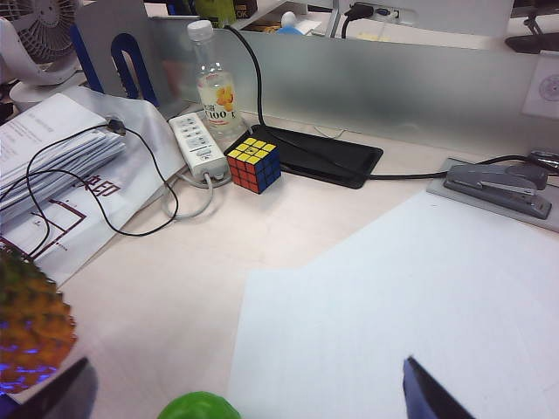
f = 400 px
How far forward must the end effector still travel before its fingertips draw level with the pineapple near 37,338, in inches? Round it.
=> Approximately 7 inches.
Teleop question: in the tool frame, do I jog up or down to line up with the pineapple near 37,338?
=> Down.
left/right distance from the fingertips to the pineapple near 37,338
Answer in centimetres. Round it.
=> 21 centimetres to the left.
